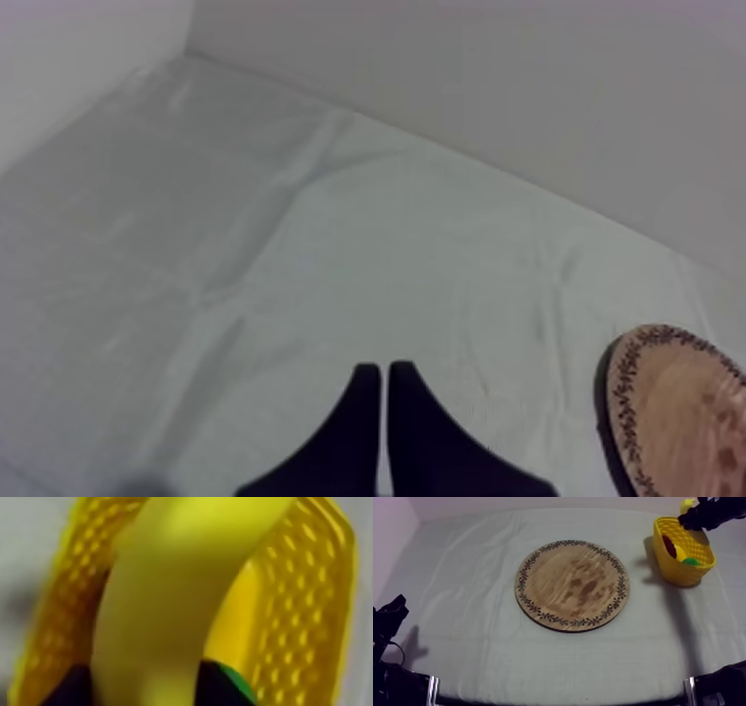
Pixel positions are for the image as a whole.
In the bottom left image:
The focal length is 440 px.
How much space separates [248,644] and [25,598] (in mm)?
173

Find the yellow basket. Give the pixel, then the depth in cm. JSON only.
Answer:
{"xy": [299, 637], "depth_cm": 29.2}

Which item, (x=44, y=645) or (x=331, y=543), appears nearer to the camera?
(x=44, y=645)

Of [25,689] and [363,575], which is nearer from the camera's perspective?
[25,689]

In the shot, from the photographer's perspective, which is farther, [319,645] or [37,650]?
[319,645]

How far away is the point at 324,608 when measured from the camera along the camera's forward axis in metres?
0.282

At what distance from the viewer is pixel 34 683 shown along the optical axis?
0.698ft

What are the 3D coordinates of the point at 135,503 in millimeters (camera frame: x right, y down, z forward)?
(-37, -71, 308)

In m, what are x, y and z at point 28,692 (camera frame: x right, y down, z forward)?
(-0.080, 0.047, 0.207)

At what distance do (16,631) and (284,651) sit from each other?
0.193m

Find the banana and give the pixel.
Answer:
(205, 581)

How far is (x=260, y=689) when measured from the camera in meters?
0.310

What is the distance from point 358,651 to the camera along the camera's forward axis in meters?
0.362

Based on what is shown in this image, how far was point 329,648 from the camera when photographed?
0.262 meters

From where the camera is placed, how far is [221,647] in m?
0.333

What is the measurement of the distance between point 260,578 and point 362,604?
106 mm

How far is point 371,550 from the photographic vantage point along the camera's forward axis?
38.5cm

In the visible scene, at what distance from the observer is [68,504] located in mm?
326

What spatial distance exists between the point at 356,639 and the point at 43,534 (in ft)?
0.910
